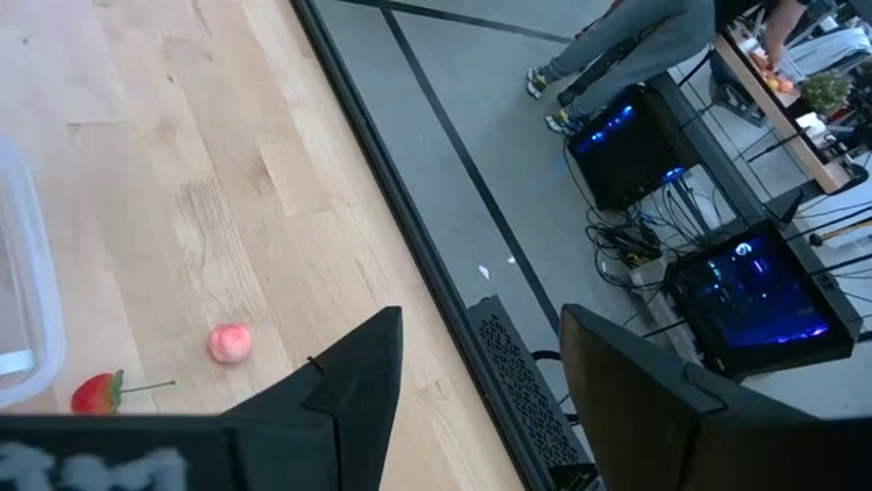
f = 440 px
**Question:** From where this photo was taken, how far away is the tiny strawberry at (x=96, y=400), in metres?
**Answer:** ~0.270m

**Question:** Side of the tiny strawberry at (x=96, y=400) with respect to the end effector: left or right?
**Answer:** Left

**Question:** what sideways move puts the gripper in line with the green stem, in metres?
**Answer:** Left: 0.196m

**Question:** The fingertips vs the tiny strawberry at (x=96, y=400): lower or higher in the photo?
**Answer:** Higher

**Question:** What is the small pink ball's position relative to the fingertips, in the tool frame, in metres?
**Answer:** Left: 0.159m / down: 0.115m / forward: 0.181m

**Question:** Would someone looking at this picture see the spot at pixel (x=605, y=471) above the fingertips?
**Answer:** No

